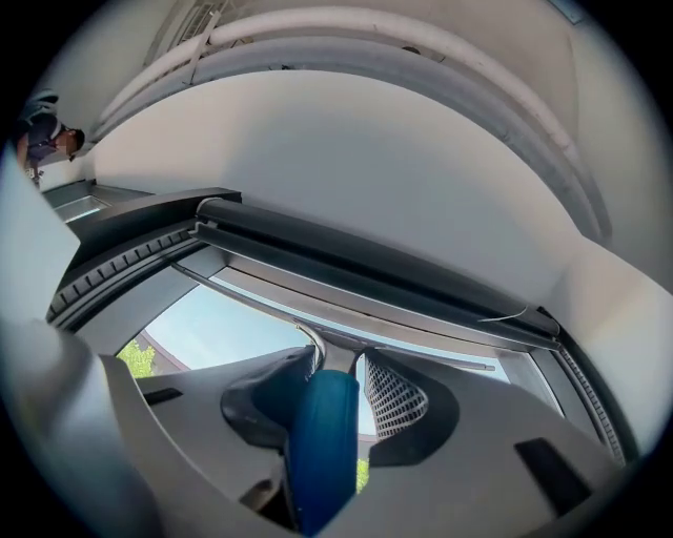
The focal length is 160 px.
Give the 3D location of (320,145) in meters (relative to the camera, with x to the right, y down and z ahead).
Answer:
(-0.029, -0.179, 0.190)

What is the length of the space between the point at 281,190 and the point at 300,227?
11.4cm

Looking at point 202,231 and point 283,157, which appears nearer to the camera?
point 202,231

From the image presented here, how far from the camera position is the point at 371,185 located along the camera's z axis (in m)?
0.210

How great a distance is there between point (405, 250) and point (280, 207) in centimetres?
21.4

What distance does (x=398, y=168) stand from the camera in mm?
194

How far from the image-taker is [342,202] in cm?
22.6

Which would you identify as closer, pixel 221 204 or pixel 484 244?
pixel 221 204

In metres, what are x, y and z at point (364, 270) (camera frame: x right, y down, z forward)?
(0.023, -0.001, 0.152)

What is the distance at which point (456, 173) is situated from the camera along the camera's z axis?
18.1 centimetres

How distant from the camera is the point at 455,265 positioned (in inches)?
9.58

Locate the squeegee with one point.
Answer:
(322, 442)

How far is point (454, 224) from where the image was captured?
21.5cm

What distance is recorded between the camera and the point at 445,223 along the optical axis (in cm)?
21.7

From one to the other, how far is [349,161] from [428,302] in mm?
206

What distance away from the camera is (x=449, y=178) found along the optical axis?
0.612ft

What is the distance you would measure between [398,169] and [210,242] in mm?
248
